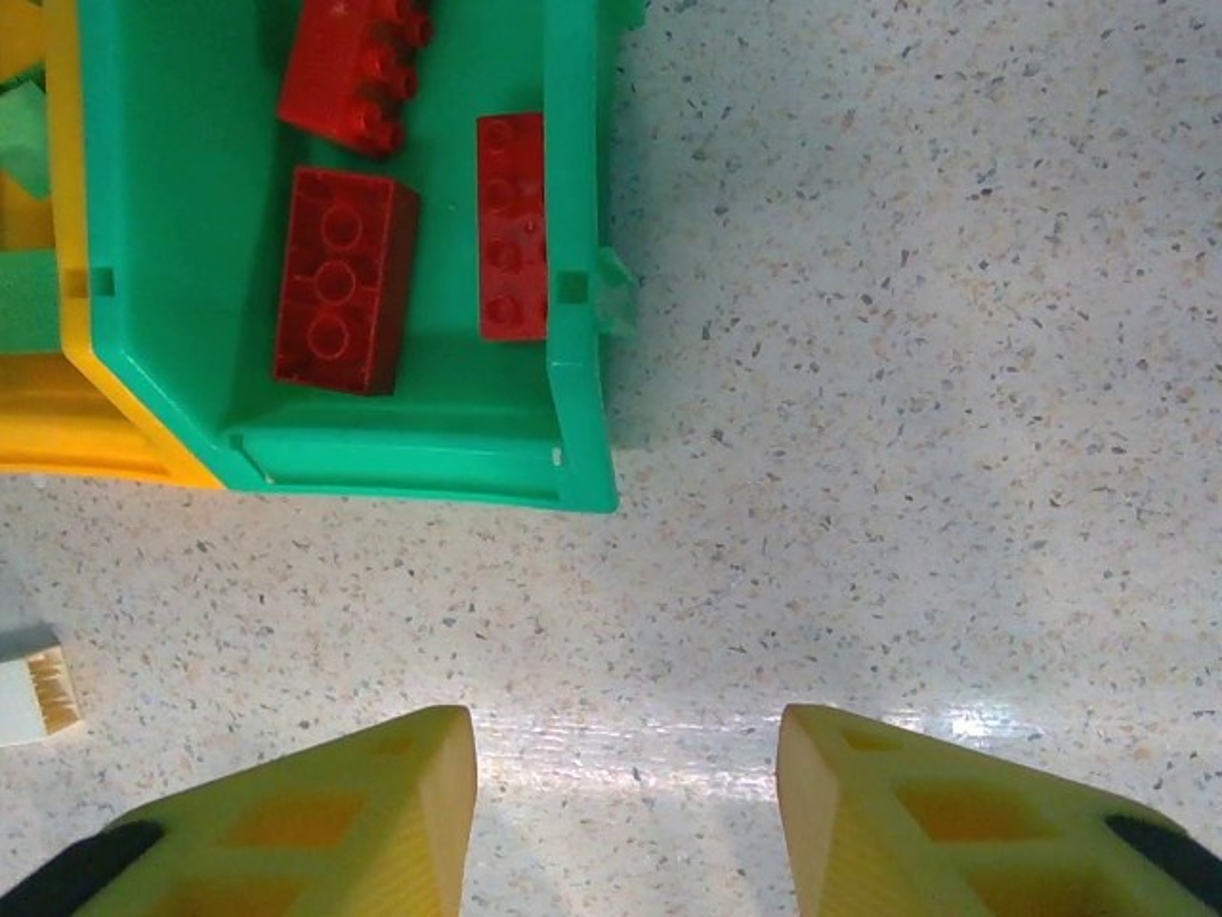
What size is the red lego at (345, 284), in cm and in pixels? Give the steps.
Physical span ~ 6.3 cm
Edges: (332, 388), (359, 174)
Span in the image = sqrt((359 - 332)**2 + (388 - 174)**2) = 216 px
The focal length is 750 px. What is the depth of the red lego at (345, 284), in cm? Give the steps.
Distance = focal length * physical span / span in the image = 750 * 6.3 / 216 = 21.9 cm
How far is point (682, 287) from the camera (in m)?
0.229
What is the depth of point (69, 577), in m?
0.282
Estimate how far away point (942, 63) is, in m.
0.209
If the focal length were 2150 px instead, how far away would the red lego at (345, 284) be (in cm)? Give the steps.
Distance = focal length * physical span / span in the image = 2150 * 6.3 / 216 = 62.7 cm
